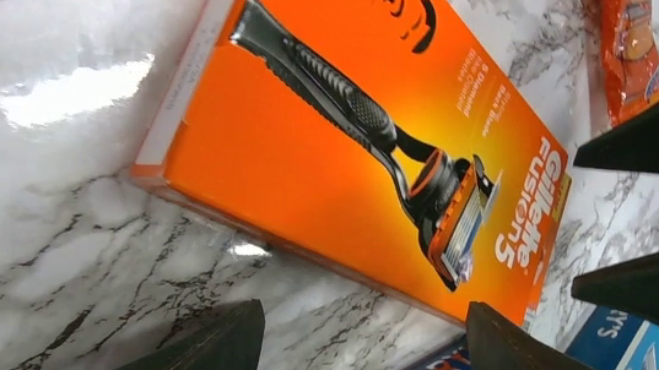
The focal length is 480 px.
Measured from the fingertips, the orange pack at x=336, y=119 is 0.059 m away.
